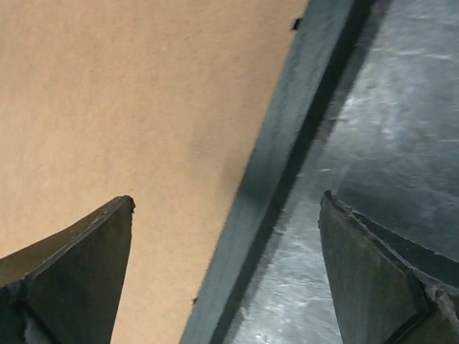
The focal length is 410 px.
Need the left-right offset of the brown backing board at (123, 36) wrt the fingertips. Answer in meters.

left by 0.050

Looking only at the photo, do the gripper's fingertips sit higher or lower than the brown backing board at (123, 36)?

lower

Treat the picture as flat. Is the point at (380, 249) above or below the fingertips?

below

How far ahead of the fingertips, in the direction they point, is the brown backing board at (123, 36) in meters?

0.089

